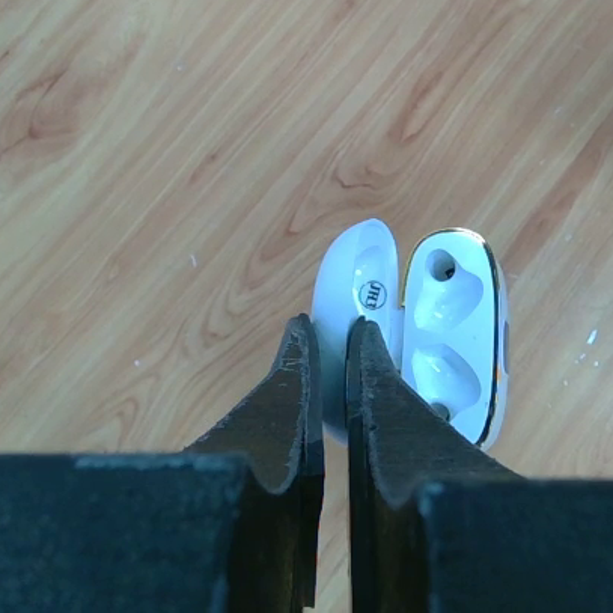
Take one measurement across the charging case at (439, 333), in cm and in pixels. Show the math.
Actual size ≈ 4.5 cm
Opposite edges: (315, 328), (507, 337)
Size in pixels = sqrt((507 - 315)^2 + (337 - 328)^2) = 192 px
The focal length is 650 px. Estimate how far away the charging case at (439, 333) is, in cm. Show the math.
Distance from the camera = focal length * actual size / size in pixels = 650 * 4.5 / 192 = 15.2 cm
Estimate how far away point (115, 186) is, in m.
0.390
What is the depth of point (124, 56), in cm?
41.4
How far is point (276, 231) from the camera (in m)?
0.370
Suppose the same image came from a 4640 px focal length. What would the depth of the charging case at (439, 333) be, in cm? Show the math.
Distance from the camera = focal length * actual size / size in pixels = 4640 * 4.5 / 192 = 108.8 cm
